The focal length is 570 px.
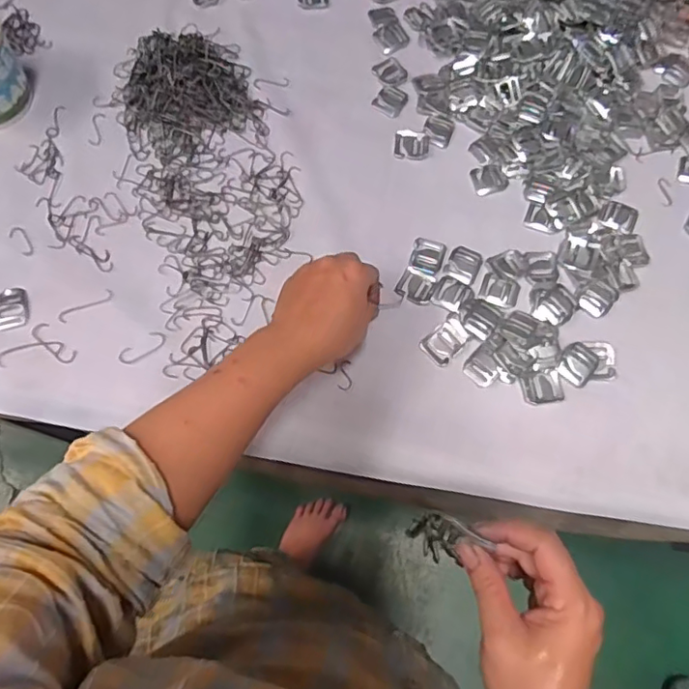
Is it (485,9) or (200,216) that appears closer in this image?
(200,216)

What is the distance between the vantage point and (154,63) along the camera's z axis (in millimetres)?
560

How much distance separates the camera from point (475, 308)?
0.506 meters

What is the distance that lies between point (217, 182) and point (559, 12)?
1.298 ft

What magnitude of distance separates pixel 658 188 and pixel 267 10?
18.18 inches

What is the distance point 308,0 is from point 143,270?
1.193 ft

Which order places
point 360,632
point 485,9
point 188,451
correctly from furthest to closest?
point 485,9 > point 360,632 > point 188,451

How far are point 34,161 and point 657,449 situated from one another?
0.639 meters

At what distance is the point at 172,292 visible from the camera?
0.522 meters

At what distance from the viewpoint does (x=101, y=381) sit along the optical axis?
1.625ft

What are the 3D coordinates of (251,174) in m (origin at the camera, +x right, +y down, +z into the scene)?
(-0.092, -0.169, 0.562)

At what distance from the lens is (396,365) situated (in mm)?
500

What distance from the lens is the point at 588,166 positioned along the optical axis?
0.551 metres

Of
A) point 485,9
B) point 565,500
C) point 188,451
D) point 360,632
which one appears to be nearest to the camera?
point 188,451

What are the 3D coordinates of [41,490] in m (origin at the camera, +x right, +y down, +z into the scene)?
(-0.166, 0.080, 0.318)

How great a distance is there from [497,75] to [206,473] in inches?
18.84

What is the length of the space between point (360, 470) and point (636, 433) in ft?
0.787

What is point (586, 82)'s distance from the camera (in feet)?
1.885

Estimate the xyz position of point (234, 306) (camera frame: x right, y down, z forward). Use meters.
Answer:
(-0.100, -0.034, 0.519)

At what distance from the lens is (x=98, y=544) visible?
12.16 inches

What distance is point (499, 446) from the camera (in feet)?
1.580

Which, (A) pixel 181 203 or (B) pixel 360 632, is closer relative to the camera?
(B) pixel 360 632
